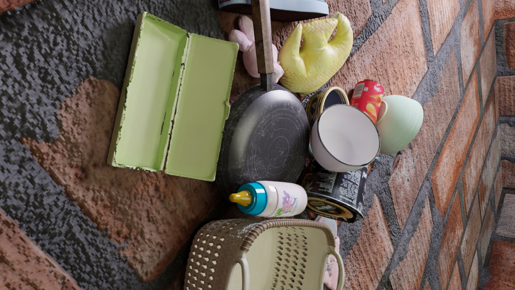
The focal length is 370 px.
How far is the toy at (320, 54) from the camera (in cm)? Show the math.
Edges: (342, 14), (287, 88)
Actual size ~ 16.7 cm
Size in the image = sqrt((342 - 287)**2 + (88 - 14)**2) = 92 px
Depth = focal length * actual size / size in the image = 370 * 16.7 / 92 = 67.2 cm
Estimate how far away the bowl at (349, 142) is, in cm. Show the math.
Edges: (310, 139), (380, 139)
Actual size ~ 11.9 cm
Size in the image = 380 - 310 = 70 px
Depth = focal length * actual size / size in the image = 370 * 11.9 / 70 = 62.9 cm
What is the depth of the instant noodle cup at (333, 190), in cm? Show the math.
Edges: (298, 180), (366, 180)
Actual size ~ 12.9 cm
Size in the image = 366 - 298 = 68 px
Depth = focal length * actual size / size in the image = 370 * 12.9 / 68 = 70.2 cm
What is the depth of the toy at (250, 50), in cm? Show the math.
Edges: (231, 29), (277, 81)
Actual size ~ 10.9 cm
Size in the image = sqrt((277 - 231)**2 + (81 - 29)**2) = 69 px
Depth = focal length * actual size / size in the image = 370 * 10.9 / 69 = 58.4 cm
